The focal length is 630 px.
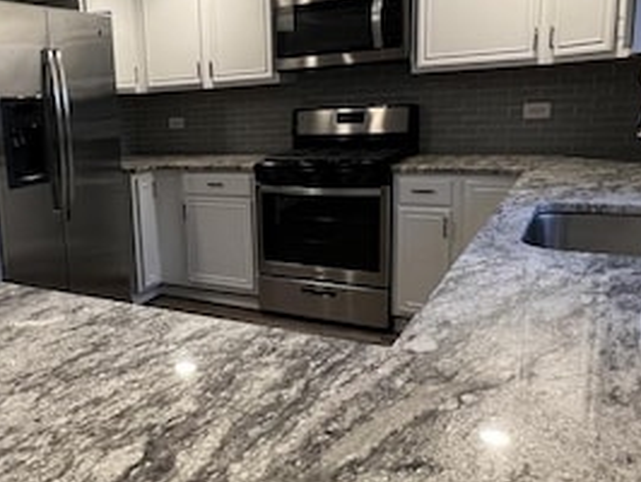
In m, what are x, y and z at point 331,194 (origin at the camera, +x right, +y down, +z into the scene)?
(0.02, -0.25, 3.45)

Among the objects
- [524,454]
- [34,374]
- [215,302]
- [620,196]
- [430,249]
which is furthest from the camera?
[215,302]

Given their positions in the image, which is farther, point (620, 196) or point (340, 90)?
point (340, 90)

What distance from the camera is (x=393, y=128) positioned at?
3829 mm

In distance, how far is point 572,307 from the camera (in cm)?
125

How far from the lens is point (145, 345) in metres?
1.01

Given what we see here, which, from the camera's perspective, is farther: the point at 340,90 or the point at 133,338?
the point at 340,90

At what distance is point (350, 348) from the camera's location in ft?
3.35

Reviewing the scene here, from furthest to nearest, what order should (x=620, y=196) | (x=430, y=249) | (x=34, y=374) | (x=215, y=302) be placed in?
(x=215, y=302) > (x=430, y=249) > (x=620, y=196) > (x=34, y=374)

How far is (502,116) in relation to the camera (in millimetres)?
3733

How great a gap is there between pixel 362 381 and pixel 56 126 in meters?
2.57

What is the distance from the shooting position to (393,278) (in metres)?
3.48

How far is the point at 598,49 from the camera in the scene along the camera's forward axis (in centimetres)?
315

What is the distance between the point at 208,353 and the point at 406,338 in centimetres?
32

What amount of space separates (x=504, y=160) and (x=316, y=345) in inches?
106

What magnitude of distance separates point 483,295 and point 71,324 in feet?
2.53

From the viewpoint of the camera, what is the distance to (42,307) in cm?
118

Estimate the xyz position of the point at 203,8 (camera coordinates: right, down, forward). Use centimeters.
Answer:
(-74, -144, 381)

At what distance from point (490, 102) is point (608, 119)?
1.79 feet

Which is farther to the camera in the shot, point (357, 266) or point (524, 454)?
point (357, 266)

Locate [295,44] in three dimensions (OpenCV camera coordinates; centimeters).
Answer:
(-18, -110, 359)

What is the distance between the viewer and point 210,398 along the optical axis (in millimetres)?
827

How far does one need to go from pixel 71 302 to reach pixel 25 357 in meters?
0.28
